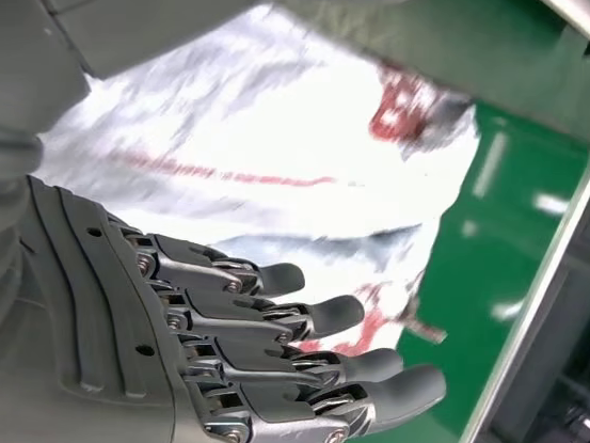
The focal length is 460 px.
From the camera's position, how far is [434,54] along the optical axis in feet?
0.956

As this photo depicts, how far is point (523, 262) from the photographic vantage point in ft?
2.435

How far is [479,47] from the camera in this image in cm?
31.4

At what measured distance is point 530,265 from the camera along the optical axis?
0.748 metres

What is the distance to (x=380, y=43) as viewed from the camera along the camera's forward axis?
0.857 ft

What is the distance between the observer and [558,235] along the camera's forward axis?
2.415ft
